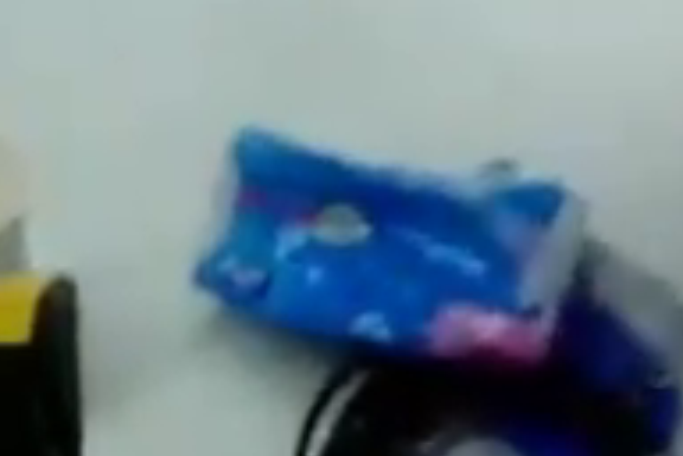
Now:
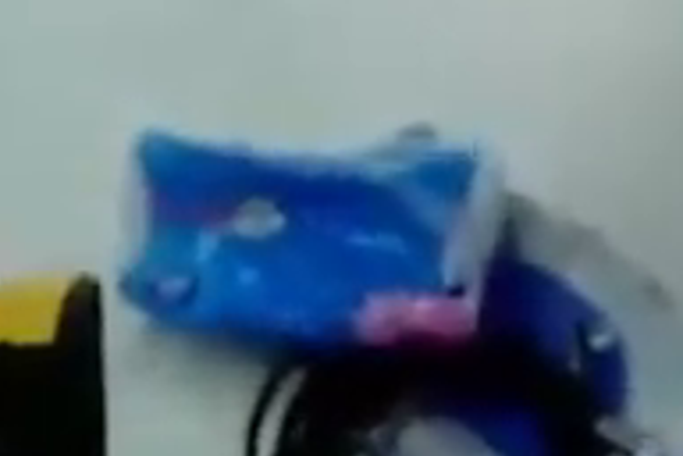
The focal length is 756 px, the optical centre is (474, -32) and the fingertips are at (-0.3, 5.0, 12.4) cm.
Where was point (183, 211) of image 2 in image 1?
[268, 209]
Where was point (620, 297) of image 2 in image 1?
[682, 344]
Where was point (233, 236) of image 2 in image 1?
[314, 239]
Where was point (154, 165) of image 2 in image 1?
[248, 162]
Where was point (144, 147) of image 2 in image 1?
[241, 143]
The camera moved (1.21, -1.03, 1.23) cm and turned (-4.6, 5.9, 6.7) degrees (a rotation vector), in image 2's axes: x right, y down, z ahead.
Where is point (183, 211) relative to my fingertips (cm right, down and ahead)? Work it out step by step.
In image 1: (268, 209)
Lens distortion: too large to triangulate
Depth ≈ 25.8 cm
Right of the camera ≈ -10.9 cm
Down from the camera ≈ 9.1 cm
Offset = (right, down, depth) − fingertips = (-10.9, 9.1, 25.8) − (-0.3, 5.0, 12.4) = (-10.6, 4.1, 13.4) cm
Between the fingers? no
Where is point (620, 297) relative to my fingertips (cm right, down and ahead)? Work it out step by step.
In image 1: (682, 344)
Lens distortion: too large to triangulate
Depth ≈ 27.8 cm
Right of the camera ≈ 5.8 cm
Down from the camera ≈ 13.1 cm
Offset = (right, down, depth) − fingertips = (5.8, 13.1, 27.8) − (-0.3, 5.0, 12.4) = (6.1, 8.1, 15.4) cm
Between the fingers? no
